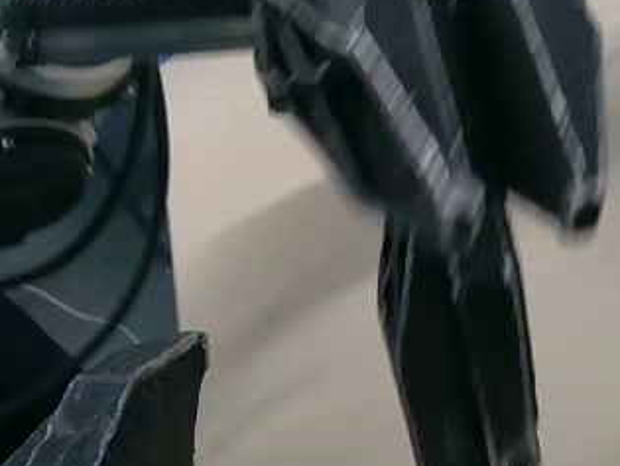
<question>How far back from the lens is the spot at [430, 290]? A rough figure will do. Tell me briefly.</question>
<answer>Looking through the camera, the spot at [430, 290] is about 9 centimetres away.</answer>
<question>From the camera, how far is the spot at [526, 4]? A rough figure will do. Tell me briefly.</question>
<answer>The spot at [526, 4] sits 8 centimetres from the camera.</answer>
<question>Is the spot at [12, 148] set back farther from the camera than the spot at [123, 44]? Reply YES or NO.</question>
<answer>YES.</answer>
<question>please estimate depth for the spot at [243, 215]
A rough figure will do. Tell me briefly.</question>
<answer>The spot at [243, 215] lies at roughly 40 centimetres from the camera.</answer>
